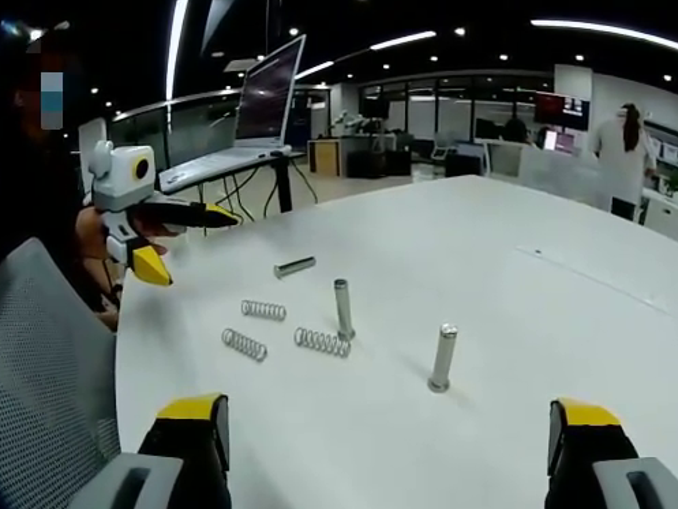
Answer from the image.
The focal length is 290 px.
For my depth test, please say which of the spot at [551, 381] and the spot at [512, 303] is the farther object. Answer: the spot at [512, 303]
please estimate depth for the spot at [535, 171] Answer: 98.4 cm
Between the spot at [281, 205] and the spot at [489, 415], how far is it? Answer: 73.3 cm
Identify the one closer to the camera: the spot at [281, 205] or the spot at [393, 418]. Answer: the spot at [393, 418]
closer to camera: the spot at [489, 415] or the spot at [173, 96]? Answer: the spot at [489, 415]
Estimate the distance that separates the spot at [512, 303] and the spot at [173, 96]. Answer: 687.6 cm
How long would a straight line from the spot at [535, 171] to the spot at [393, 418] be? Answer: 122.4 cm
